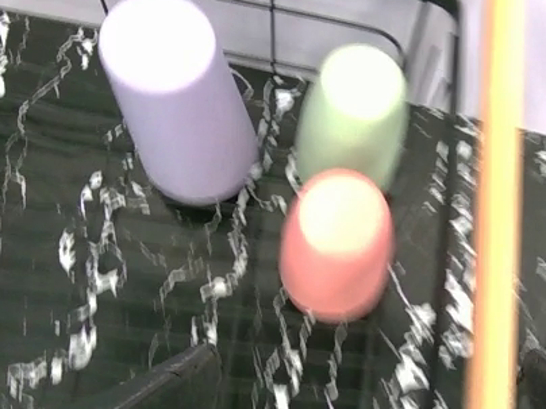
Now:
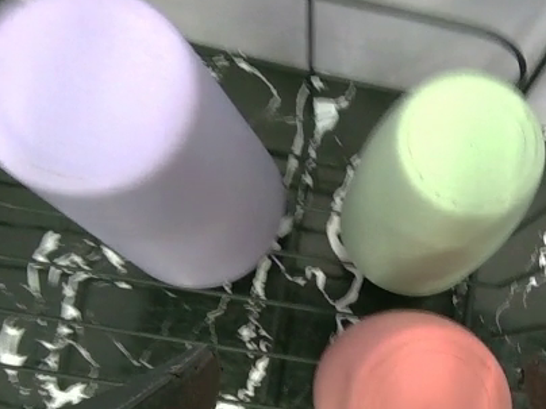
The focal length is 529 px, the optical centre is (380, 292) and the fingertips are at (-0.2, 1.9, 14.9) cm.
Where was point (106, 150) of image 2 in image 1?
[159, 71]
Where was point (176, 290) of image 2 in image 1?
[183, 208]
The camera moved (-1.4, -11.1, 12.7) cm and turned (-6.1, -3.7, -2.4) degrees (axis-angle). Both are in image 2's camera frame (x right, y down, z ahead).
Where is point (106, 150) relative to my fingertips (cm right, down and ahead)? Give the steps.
Same point in image 1: (159, 71)
Lens distortion: small
Corrected for the turn = (159, 71) rotated by (6.1, 3.7, 2.4) degrees = (199, -1)
Parallax in y = -1 - 150 = -151 px
Pixels from centre = -1 - 292 = -293 px
Depth = (focal length * move down - pixels from centre * move ahead) / parallax = (529 * (-11.1) - (-293) * 12.7) / (-151) = (-5871.9 - (-3721.1)) / (-151) = -2150.8 / (-151) = 14.2 cm
Right of the camera: about -7.5 cm
Down from the camera: about -3.9 cm
Offset = (right, down, depth) - fingertips = (-7.5, -3.9, 14.2) - (-0.2, 1.9, 14.9) = (-7.3, -5.8, -0.7) cm
Between the fingers? no
